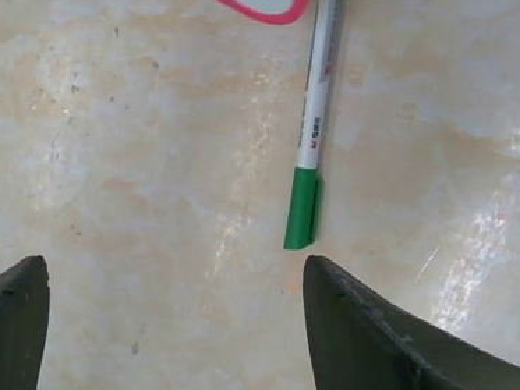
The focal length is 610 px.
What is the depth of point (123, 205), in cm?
34.4
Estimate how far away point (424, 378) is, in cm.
7.5
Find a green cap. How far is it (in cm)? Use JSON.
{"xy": [304, 183], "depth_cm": 29.3}
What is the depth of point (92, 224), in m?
0.353
